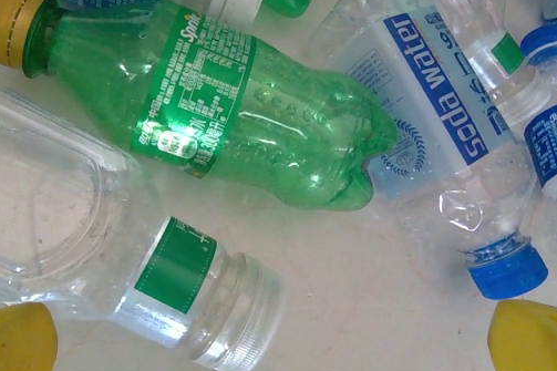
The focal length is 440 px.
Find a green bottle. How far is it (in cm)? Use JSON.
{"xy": [186, 91], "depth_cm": 14.8}
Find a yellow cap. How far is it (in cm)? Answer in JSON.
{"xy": [9, 8], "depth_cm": 14.9}
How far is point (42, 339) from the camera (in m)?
0.09
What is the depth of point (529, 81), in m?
0.25
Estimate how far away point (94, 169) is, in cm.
13.1
